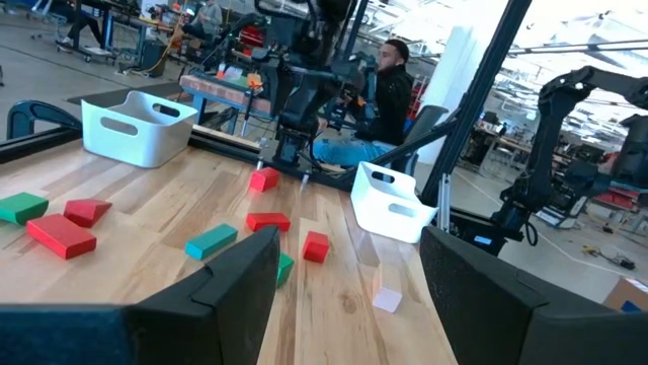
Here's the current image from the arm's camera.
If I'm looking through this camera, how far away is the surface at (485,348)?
7.4 centimetres
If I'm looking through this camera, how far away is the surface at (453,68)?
302.4 centimetres
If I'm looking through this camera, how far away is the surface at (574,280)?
306.8 centimetres
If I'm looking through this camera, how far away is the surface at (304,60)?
59.5 centimetres
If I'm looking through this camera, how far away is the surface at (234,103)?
170.7 centimetres
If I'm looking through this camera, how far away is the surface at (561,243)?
393.4 centimetres
